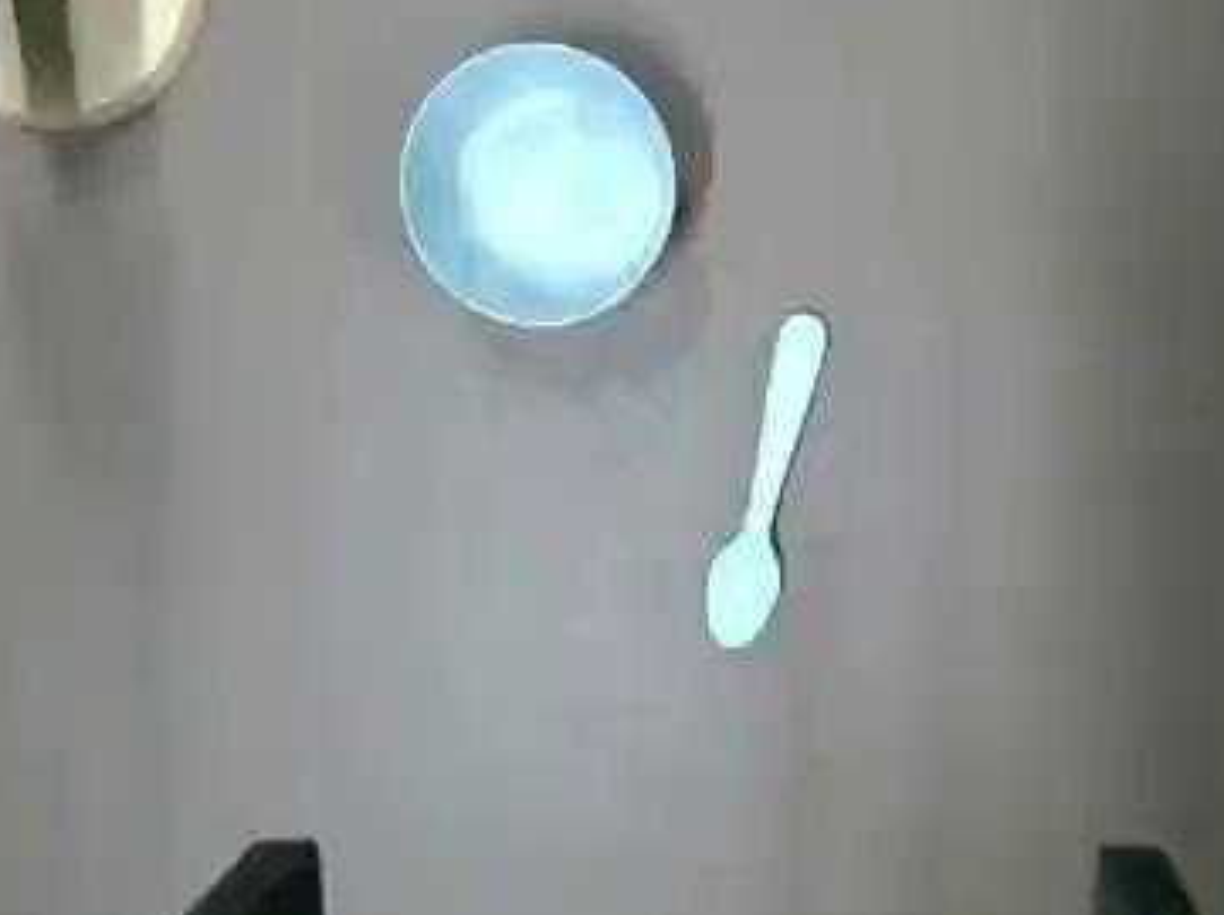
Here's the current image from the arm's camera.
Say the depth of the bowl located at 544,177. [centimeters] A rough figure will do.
60
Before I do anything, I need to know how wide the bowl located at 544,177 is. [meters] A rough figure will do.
0.12
